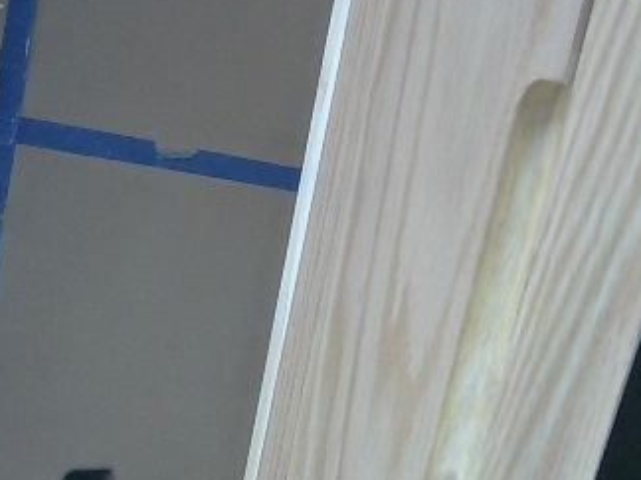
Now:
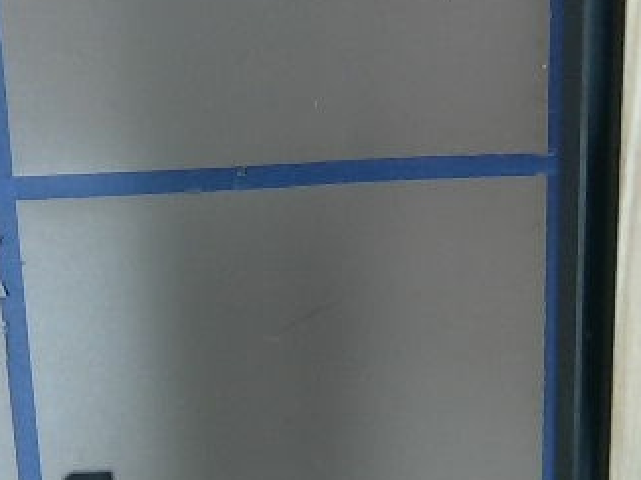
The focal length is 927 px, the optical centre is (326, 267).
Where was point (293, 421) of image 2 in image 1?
out of view
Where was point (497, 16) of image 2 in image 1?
out of view
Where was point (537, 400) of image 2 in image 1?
out of view
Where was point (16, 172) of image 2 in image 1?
out of view
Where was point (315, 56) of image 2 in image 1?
out of view
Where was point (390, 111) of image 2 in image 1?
out of view
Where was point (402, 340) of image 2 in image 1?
out of view
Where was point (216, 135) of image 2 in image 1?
out of view
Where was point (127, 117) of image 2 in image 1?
out of view
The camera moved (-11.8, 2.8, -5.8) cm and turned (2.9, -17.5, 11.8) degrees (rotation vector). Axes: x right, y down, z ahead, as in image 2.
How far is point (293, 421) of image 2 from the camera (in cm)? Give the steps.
Same point in image 1: out of view, so can't triangulate
Depth by eye ≈ 41.8 cm
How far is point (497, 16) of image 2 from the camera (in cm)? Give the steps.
Same point in image 1: out of view, so can't triangulate
Depth by eye ≈ 39.2 cm
